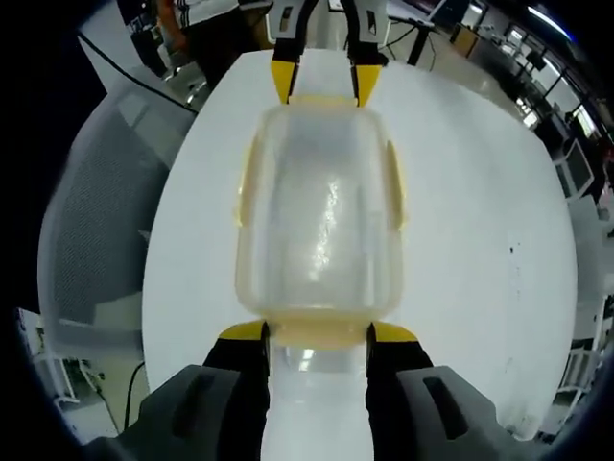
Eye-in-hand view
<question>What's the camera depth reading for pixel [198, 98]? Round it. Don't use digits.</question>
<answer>one hundred twenty-nine centimetres</answer>
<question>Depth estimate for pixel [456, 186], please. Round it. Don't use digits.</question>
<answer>twenty-five centimetres</answer>
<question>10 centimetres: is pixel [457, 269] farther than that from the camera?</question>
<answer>yes</answer>
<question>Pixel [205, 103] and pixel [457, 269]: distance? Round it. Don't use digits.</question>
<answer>fifty-one centimetres</answer>
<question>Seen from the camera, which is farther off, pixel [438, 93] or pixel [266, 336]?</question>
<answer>pixel [438, 93]</answer>
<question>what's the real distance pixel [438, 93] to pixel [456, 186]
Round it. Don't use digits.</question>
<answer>twenty-eight centimetres</answer>
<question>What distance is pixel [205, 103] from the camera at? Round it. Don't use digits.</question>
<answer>thirty centimetres</answer>
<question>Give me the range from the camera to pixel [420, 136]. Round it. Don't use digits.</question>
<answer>twenty-eight centimetres</answer>
